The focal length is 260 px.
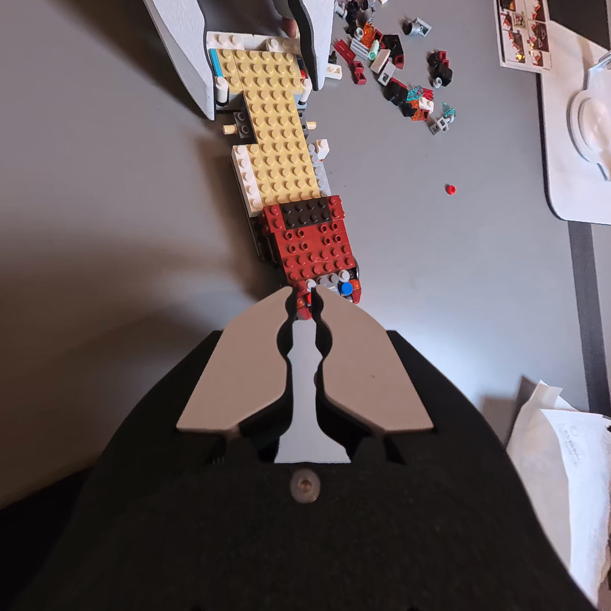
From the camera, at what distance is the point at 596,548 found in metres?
0.25

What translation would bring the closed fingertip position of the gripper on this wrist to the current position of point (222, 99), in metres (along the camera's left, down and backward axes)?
(0.051, -0.119, -0.015)

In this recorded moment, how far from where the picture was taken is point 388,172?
0.704ft

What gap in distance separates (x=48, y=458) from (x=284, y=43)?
278 millimetres

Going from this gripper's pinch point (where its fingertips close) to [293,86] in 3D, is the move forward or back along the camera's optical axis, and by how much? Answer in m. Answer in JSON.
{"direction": "forward", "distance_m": 0.023}

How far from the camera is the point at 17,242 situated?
0.435ft

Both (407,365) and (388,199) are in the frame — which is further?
(388,199)

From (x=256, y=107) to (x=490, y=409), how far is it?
12.47 inches

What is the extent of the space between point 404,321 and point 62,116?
257 mm

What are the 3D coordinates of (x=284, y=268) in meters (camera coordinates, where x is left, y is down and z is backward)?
(0.013, -0.022, -0.154)

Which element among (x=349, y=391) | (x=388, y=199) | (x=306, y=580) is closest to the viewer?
(x=306, y=580)

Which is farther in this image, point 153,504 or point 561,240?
point 561,240

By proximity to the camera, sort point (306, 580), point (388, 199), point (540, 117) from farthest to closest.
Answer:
point (540, 117), point (388, 199), point (306, 580)

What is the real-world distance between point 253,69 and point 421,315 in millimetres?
213

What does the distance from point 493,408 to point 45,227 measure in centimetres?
36.8

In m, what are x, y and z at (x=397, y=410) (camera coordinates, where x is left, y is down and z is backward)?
(-0.024, 0.028, -0.067)

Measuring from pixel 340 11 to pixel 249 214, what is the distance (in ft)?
0.61

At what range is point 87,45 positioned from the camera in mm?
146

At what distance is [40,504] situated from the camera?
0.12 m

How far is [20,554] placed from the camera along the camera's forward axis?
11.4 cm

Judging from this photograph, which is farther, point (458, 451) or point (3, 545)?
point (3, 545)

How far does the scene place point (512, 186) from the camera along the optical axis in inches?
10.53

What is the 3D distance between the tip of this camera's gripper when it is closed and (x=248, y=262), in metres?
0.05

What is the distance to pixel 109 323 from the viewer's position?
0.476 ft

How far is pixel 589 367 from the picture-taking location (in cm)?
30.5

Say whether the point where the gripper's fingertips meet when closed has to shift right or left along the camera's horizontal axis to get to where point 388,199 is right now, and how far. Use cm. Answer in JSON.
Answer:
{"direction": "right", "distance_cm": 7.0}

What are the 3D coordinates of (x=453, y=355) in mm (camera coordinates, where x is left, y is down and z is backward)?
(-135, 45, -233)
